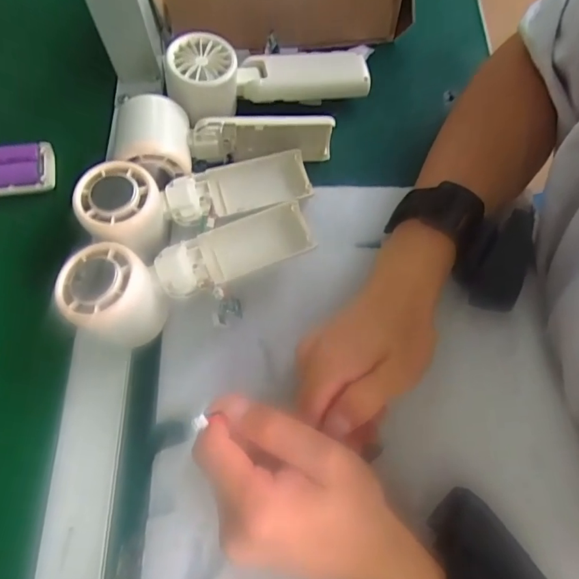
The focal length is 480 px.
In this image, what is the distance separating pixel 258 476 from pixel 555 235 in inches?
9.69

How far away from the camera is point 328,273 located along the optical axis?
1.078 ft

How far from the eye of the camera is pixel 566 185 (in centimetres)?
29.9

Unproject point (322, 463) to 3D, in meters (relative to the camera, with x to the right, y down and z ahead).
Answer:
(0.015, 0.080, 0.220)

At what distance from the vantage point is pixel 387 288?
29.5 cm

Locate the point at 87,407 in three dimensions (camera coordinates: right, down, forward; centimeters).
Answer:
(-13.4, 7.8, 31.9)

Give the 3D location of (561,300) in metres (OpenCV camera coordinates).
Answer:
(0.173, 0.007, 0.306)

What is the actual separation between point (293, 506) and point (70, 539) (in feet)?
0.558

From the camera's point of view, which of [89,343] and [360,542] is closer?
[360,542]

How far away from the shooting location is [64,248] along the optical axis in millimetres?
414

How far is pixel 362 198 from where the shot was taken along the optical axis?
1.221 ft

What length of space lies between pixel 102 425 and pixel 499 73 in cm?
38.6

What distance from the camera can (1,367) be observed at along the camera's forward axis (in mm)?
428

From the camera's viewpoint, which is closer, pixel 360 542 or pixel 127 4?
pixel 360 542

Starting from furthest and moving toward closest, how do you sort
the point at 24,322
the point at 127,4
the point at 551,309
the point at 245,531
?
the point at 24,322
the point at 127,4
the point at 551,309
the point at 245,531

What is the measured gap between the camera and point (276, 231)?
337 millimetres

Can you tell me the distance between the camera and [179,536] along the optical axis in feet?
0.934

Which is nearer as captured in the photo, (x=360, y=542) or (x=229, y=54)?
(x=360, y=542)

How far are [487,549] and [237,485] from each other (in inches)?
6.10

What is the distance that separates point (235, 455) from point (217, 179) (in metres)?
0.217

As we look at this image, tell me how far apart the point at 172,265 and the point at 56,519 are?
171 mm

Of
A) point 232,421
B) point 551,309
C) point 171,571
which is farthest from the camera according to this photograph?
point 551,309

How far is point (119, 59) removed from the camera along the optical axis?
0.409 m
